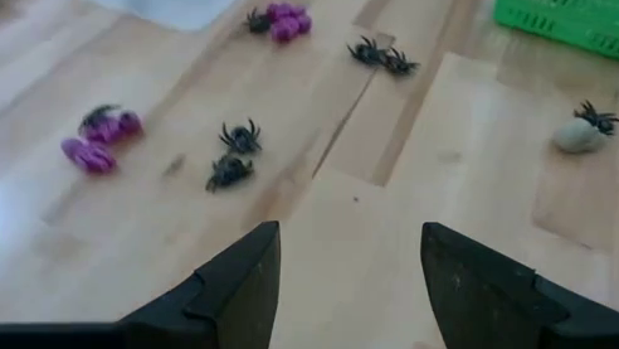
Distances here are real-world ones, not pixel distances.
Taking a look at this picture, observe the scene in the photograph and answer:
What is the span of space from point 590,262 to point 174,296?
0.240 m

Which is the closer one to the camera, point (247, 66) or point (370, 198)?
point (370, 198)

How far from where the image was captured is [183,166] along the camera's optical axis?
0.858 feet

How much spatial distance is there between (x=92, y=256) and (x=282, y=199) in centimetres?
10.9

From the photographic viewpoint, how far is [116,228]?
0.768ft

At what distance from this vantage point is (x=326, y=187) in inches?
9.96

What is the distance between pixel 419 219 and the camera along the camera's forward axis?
239mm

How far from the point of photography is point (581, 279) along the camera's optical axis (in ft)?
0.713

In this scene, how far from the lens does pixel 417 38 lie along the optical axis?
347 mm

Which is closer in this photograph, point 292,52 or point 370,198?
point 370,198

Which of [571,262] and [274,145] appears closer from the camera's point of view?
[571,262]

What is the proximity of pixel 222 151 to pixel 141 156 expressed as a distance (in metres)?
0.052

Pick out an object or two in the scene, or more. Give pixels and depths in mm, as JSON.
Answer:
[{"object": "cream skull", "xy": [576, 136], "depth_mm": 262}]

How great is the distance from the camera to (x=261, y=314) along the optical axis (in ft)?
0.271

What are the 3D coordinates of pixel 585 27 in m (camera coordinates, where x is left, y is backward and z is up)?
(-0.224, -0.323, 0.120)

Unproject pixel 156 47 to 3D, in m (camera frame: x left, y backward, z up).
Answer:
(0.126, -0.336, 0.105)

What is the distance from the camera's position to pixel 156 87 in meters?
0.306

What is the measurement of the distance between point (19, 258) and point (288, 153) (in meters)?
0.163
